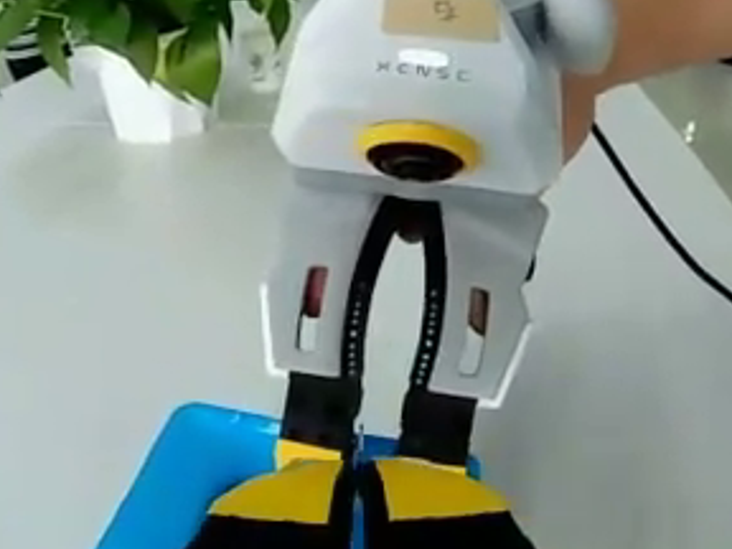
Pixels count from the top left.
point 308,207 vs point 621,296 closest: Point 308,207.
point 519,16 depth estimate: 11 centimetres.
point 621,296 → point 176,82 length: 43 centimetres.
